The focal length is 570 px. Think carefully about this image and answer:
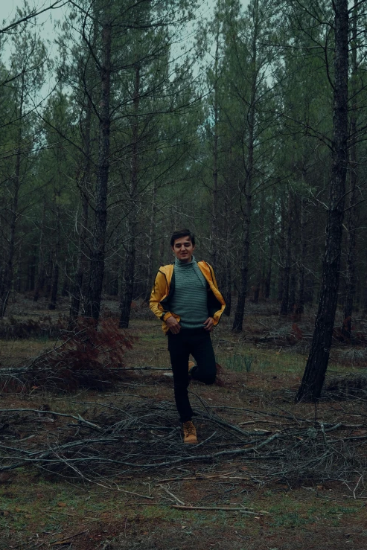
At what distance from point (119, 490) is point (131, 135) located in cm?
1011

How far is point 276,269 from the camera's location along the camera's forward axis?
4277 centimetres

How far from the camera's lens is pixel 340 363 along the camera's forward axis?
1116 cm

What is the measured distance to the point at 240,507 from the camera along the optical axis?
145 inches

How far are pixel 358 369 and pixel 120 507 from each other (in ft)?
24.1

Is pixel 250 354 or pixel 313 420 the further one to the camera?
pixel 250 354

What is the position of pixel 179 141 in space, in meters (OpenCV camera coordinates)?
(-0.12, -4.14, 17.60)

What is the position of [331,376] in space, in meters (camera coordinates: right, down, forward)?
(2.32, 1.59, 8.90)

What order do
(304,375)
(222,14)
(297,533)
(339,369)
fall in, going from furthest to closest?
(222,14)
(339,369)
(304,375)
(297,533)

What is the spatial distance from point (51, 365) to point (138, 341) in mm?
5797

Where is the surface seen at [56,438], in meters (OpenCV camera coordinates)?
(-1.18, 1.51, 5.23)

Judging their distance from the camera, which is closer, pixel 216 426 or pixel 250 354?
pixel 216 426

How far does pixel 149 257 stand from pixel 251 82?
9.14 meters

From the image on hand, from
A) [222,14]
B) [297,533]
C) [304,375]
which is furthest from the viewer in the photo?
[222,14]

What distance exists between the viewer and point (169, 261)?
38.7 m

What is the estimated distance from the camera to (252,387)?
8.38 m

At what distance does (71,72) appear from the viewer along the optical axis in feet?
42.3

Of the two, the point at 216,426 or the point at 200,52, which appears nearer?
the point at 216,426

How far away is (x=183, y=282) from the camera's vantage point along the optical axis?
16.8ft

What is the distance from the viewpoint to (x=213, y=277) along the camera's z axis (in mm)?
5232

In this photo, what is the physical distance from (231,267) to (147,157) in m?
6.92

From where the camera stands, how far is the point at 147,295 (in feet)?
82.4

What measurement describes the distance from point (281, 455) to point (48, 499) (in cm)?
193
